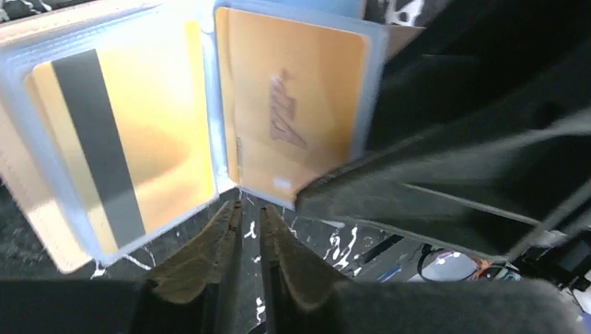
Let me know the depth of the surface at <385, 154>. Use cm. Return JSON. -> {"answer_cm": 13.6}
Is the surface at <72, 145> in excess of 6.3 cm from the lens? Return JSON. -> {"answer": true}
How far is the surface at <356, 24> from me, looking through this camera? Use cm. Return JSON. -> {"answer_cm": 12.2}
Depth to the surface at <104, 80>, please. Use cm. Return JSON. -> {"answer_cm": 12.7}
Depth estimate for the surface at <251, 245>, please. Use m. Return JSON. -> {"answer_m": 0.253}
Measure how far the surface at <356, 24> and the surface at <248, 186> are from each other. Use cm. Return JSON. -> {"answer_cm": 9.5}
